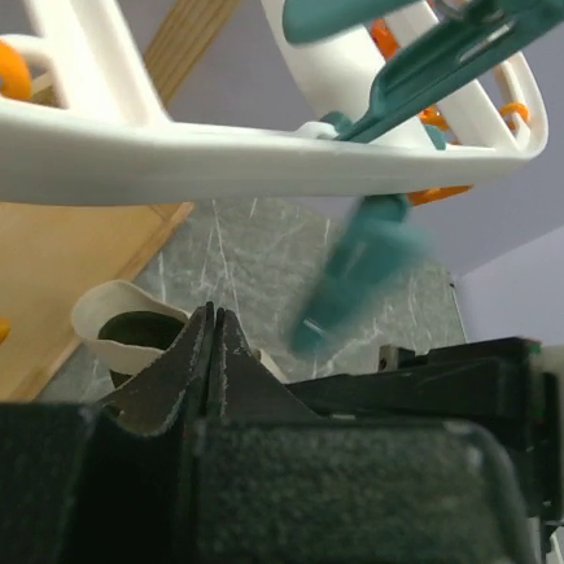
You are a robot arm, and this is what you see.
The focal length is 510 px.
Input: how far left or right do the fingers have to go to be in line with the teal clothespin located at (x=460, y=44)
Report lengths in millimetres.
Output: right: 60 mm
Input: Still short of the teal clothespin located at (x=460, y=44) after the jaws advance 80 mm straight ahead?
Output: no
